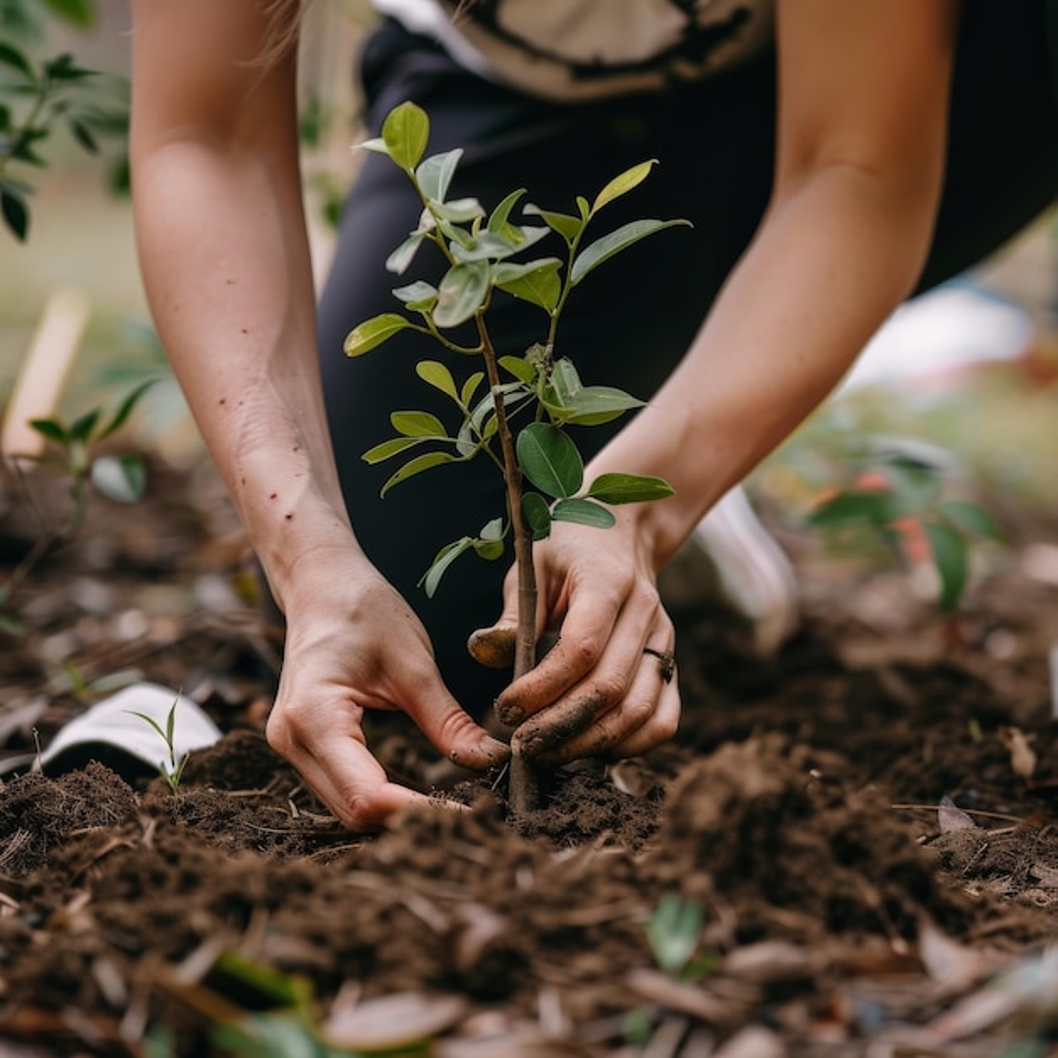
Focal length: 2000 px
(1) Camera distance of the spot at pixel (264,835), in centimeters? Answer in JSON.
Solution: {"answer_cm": 90.8}
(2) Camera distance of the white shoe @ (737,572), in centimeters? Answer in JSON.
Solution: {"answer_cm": 143.2}
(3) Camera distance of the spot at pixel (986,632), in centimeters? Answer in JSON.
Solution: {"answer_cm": 153.7}
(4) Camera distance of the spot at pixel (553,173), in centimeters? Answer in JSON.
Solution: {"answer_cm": 133.2}
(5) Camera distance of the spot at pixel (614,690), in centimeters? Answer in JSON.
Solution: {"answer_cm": 88.1}
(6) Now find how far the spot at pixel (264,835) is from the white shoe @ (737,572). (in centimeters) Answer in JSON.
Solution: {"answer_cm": 59.9}
